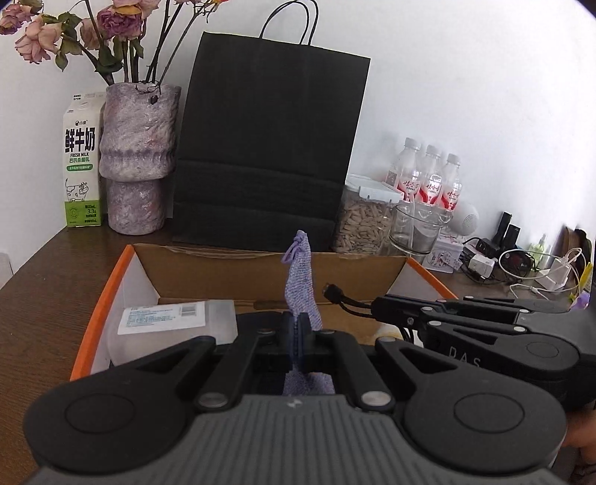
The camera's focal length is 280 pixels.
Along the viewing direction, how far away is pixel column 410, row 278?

approx. 33.2 cm

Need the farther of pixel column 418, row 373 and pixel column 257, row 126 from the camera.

pixel column 257, row 126

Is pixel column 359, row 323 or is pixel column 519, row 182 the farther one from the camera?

pixel column 519, row 182

